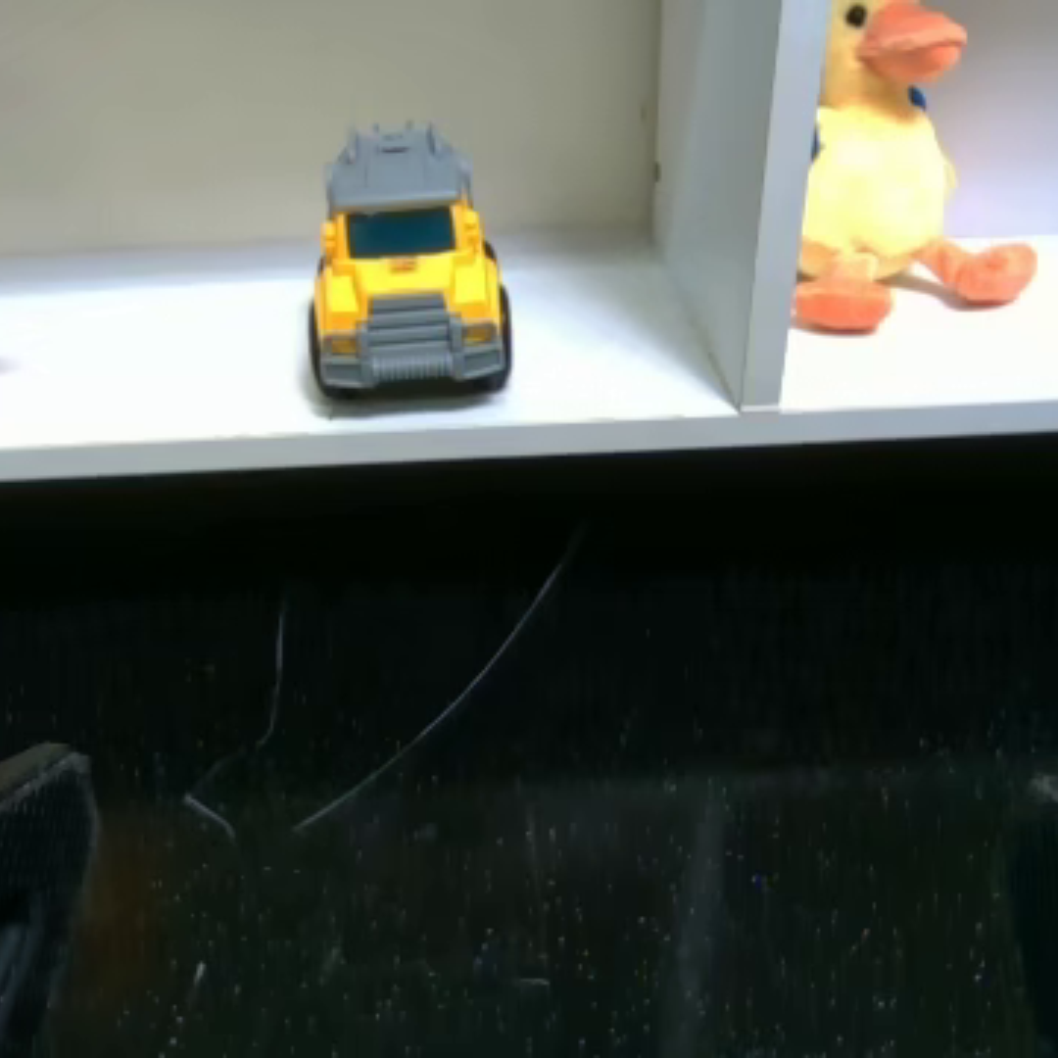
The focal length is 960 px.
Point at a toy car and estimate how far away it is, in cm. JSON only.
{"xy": [412, 321], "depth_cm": 27.5}
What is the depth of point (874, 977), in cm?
23.7
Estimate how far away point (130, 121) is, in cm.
41.9
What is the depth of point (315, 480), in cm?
45.1
